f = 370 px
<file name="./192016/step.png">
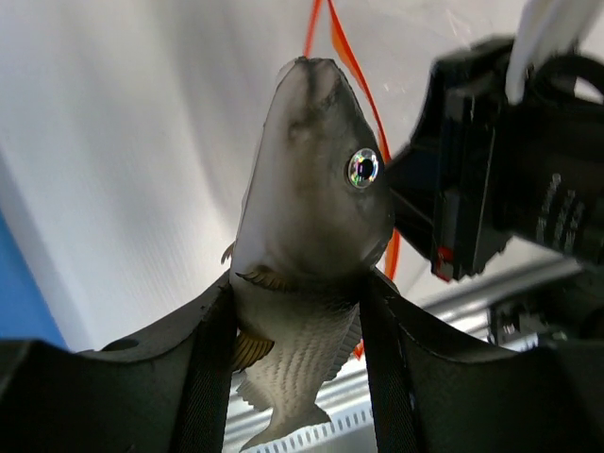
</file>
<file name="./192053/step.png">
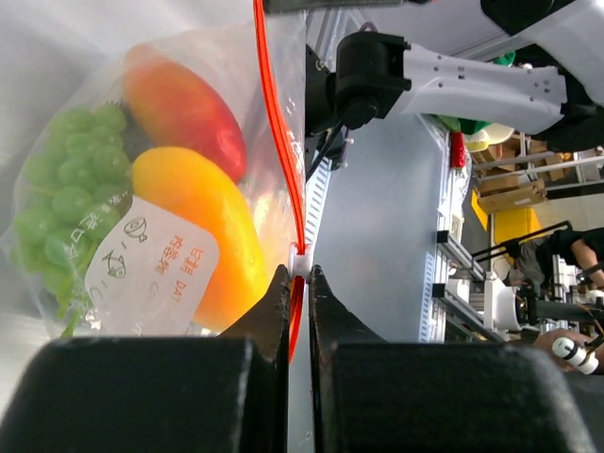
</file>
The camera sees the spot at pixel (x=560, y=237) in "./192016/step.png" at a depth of 13 centimeters.
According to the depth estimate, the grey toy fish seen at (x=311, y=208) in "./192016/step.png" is 10 centimeters from the camera.
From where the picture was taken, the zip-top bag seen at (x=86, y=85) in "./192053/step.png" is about 29 centimeters away.
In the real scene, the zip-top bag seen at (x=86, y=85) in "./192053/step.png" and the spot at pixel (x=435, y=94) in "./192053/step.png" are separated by 33 centimeters, point to point.
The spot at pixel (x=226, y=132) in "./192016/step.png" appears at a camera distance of 36 centimeters.
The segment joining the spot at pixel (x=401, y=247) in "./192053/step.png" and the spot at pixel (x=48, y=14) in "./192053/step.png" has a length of 58 centimeters.
